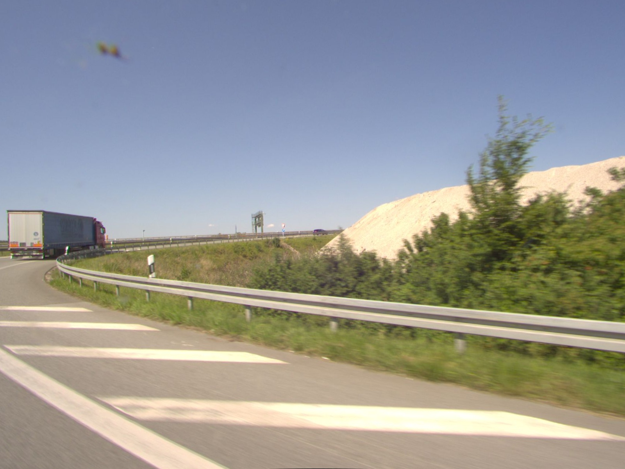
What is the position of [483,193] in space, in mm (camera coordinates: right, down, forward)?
(3589, -825, 8015)

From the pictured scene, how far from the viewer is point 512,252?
7846mm

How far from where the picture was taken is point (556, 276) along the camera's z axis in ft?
23.0

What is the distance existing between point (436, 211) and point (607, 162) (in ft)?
42.2

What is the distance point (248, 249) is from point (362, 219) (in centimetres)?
2776

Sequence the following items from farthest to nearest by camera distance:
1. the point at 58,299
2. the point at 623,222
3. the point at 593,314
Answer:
the point at 58,299
the point at 623,222
the point at 593,314

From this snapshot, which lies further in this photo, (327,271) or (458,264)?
(327,271)

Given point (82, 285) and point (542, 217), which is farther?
point (82, 285)

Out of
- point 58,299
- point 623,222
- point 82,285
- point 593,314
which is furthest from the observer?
point 82,285

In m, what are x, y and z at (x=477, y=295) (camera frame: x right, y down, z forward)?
(3.40, 1.21, 7.82)

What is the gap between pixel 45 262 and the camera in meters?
28.9

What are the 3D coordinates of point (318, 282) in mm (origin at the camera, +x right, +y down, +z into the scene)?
(137, 1106, 9168)

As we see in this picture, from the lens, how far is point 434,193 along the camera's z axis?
39.0 m

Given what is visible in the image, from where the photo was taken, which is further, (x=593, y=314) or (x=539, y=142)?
(x=539, y=142)

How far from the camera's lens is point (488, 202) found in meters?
8.56

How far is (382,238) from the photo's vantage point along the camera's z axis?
1463 inches

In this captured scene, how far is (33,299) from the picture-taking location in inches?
440

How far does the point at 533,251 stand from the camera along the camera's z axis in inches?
306

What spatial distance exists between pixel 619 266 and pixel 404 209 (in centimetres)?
3344

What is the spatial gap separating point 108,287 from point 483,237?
1295 cm

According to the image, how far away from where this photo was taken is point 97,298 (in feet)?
35.3

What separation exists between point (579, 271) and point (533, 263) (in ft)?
2.90

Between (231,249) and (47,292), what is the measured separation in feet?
182
